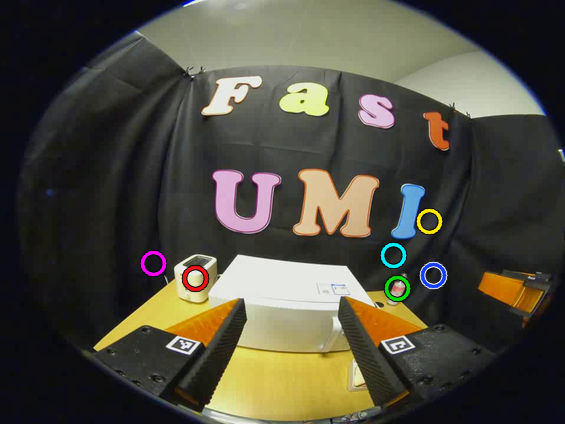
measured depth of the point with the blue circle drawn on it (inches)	29.1
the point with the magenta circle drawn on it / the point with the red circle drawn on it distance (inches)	17.8
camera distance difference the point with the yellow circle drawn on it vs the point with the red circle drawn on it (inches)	5.1
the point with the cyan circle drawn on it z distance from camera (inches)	30.1
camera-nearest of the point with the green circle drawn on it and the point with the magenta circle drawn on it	point with the green circle drawn on it
